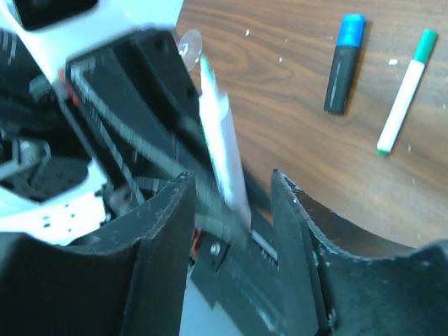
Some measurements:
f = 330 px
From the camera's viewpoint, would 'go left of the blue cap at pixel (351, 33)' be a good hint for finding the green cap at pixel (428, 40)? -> no
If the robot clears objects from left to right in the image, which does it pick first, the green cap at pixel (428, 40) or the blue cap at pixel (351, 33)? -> the blue cap
